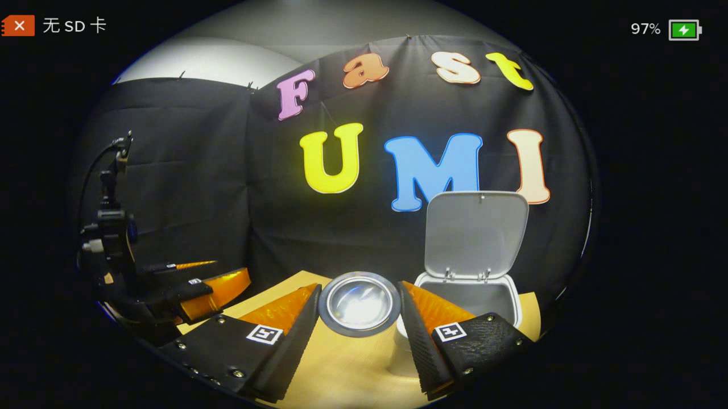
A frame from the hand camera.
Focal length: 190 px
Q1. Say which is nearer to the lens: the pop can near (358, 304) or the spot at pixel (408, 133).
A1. Of the spot at pixel (408, 133) and the pop can near (358, 304), the one nearer the lens is the pop can near (358, 304).

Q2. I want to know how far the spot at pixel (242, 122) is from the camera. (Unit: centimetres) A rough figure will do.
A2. The spot at pixel (242, 122) is at a depth of 81cm.

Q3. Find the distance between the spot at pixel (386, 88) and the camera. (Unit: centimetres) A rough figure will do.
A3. The depth of the spot at pixel (386, 88) is 53cm.

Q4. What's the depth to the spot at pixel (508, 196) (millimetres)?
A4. In this image, the depth of the spot at pixel (508, 196) is roughly 224mm.

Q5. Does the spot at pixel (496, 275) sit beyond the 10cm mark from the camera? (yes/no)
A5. Yes.

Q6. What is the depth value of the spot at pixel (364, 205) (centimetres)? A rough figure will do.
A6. From where the picture was taken, the spot at pixel (364, 205) is about 67cm away.

